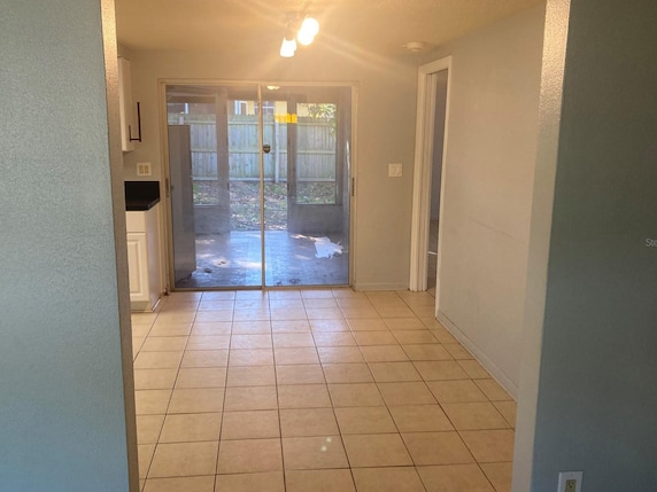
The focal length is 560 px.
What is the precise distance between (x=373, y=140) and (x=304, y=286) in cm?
153

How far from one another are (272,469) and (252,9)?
2485mm

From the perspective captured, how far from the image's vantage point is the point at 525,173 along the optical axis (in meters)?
3.06

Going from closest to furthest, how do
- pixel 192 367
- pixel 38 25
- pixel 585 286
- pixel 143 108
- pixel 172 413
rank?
1. pixel 38 25
2. pixel 585 286
3. pixel 172 413
4. pixel 192 367
5. pixel 143 108

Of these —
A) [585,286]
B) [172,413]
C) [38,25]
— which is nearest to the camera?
[38,25]

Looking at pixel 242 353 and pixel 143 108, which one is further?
pixel 143 108

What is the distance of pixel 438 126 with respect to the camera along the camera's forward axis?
28.1ft

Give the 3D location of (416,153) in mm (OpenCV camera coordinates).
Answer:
(803, -851, 5133)

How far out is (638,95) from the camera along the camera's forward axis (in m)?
1.62

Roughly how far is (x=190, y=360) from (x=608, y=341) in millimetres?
2640

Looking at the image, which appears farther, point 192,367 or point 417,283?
point 417,283

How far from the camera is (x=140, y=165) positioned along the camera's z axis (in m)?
4.93

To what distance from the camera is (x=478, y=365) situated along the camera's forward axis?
3.66 meters

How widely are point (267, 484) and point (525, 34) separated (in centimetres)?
264

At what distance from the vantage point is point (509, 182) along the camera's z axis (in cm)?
328

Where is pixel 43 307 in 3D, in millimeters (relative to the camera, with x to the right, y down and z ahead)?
(-781, 170, 1526)

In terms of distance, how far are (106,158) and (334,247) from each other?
413cm

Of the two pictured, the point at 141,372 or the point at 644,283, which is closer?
the point at 644,283

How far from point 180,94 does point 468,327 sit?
3152 mm

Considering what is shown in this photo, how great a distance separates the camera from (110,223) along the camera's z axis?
4.89 feet

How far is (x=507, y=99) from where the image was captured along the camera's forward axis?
3.29m

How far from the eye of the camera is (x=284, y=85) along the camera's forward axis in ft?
16.4

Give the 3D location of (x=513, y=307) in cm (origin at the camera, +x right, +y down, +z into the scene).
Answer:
(107, 36, 325)
